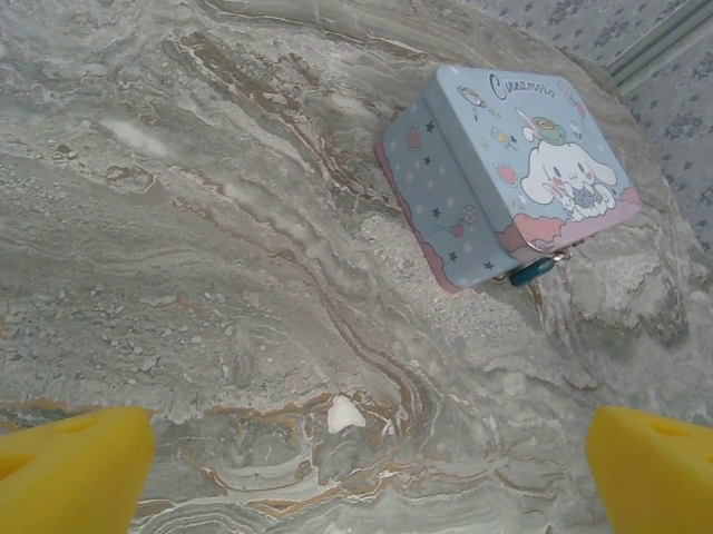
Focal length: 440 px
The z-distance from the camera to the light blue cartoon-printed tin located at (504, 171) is 253 millimeters.
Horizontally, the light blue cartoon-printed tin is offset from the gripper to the right.
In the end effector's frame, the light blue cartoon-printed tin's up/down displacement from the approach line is 13 millimeters up.
